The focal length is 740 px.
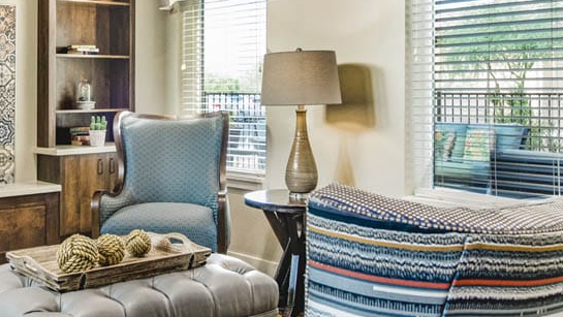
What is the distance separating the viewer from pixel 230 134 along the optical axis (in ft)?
15.8

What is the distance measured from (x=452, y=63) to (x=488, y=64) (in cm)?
18

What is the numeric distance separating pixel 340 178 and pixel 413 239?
3.21 metres

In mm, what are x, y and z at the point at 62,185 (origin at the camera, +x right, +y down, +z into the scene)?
(-1419, 180, 4664)

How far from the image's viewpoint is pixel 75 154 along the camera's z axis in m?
4.70

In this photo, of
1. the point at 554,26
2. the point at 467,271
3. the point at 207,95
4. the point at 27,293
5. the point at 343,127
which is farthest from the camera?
the point at 207,95

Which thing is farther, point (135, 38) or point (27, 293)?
point (135, 38)

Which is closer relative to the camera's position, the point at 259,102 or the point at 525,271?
the point at 525,271

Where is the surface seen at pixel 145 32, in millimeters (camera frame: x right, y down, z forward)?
(-974, -902, 5164)

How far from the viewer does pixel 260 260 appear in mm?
4565

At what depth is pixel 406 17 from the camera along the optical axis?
3.75 meters

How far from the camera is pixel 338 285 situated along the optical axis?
89cm

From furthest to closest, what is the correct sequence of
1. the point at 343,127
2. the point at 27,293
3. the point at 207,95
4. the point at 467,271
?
the point at 207,95
the point at 343,127
the point at 27,293
the point at 467,271

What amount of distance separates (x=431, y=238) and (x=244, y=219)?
3.87 m

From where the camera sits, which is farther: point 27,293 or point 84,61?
point 84,61

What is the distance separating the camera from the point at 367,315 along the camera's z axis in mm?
871

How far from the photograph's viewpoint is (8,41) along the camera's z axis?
15.3 ft

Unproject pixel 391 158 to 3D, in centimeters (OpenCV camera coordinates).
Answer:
(53, -1, 385)

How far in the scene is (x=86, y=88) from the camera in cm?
503

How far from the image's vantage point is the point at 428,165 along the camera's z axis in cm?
382

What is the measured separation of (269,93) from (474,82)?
38.0 inches

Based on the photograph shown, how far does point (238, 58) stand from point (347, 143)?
3.56 ft

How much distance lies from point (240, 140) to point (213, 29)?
30.6 inches
